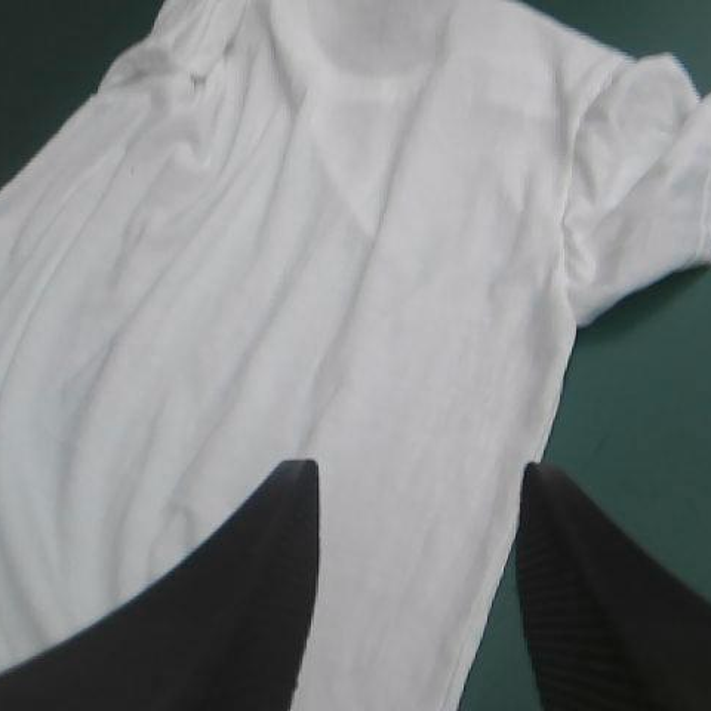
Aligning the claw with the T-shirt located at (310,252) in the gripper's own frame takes 6.2 centimeters to the left and 4.3 centimeters down.
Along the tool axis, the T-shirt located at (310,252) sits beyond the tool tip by 32.1 centimeters.
